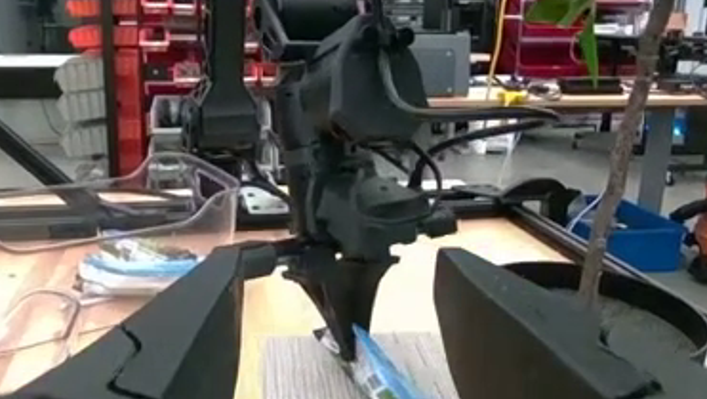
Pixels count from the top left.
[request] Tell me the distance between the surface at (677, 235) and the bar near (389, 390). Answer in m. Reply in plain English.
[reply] Approximately 2.649 metres.
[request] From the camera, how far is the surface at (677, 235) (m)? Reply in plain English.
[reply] 2.722 metres, roughly.
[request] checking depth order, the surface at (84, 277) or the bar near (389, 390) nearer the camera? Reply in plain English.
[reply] The bar near (389, 390) is in front.
